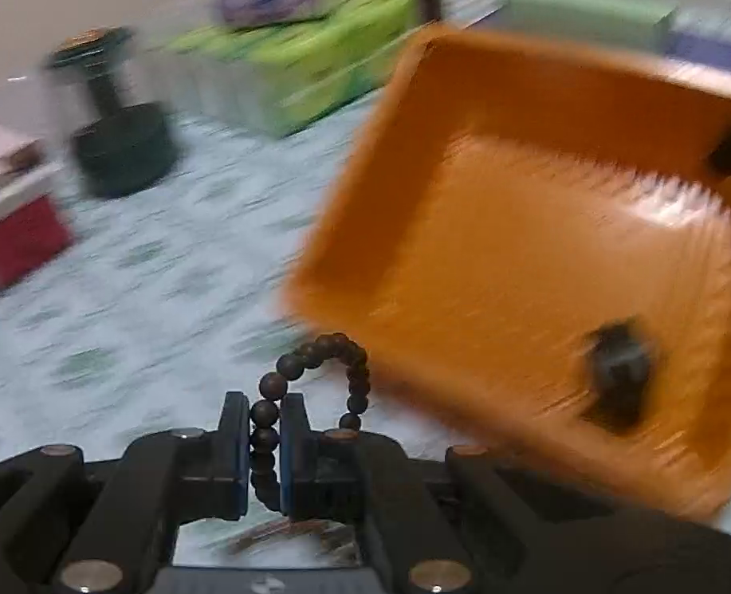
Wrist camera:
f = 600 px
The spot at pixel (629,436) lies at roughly twenty-seven centimetres from the camera.
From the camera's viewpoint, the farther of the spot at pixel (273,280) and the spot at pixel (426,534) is the spot at pixel (273,280).
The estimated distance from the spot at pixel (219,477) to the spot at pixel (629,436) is twenty-four centimetres.
